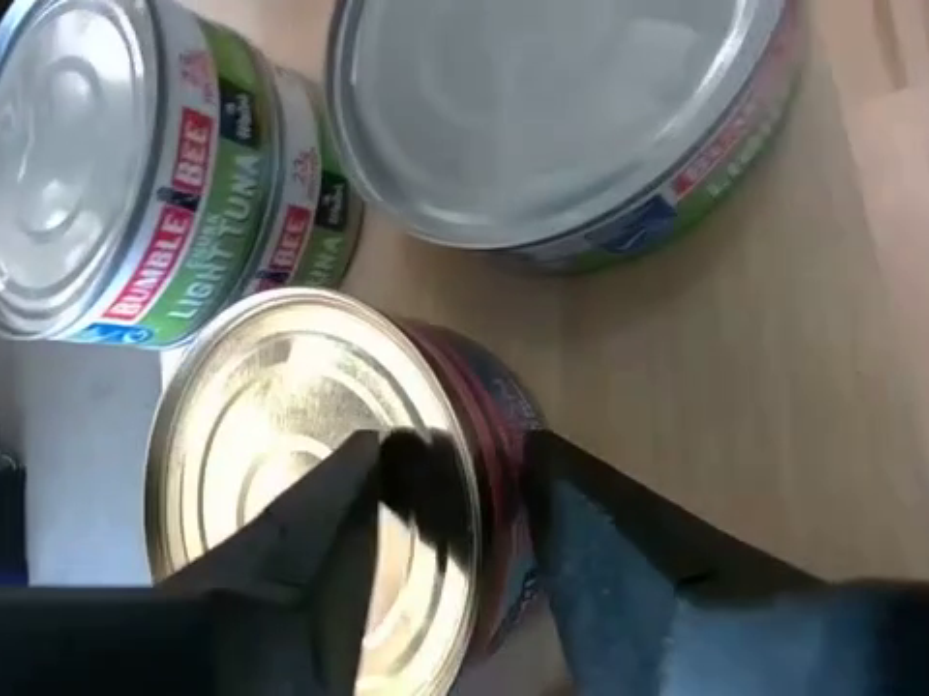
Q1. The red label at x=490, y=399, left or right of the fingertips, and how much in cm?
A1. 0.5 right

Q2. Where is the red label at x=490, y=399 vertically relative to where my hand is pointing, in the wrist camera image in cm?
A2. 1.1 up

